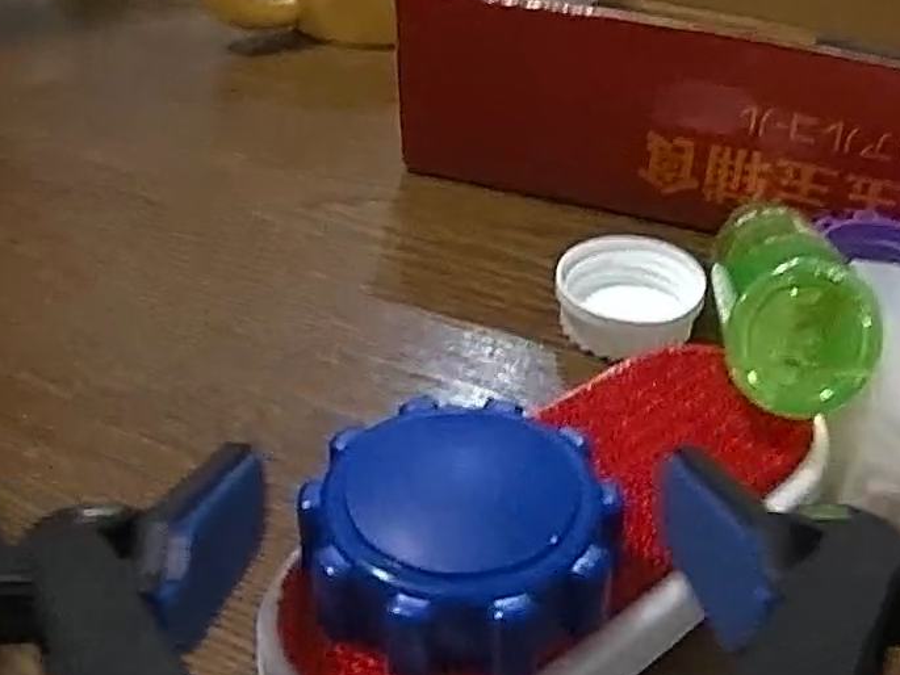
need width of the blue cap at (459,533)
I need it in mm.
Something like 51 mm.
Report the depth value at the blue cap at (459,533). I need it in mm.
It's roughly 143 mm from the lens.
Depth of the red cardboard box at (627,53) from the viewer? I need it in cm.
Around 29.0 cm.
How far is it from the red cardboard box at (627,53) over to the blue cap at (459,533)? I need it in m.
0.185 m or so.
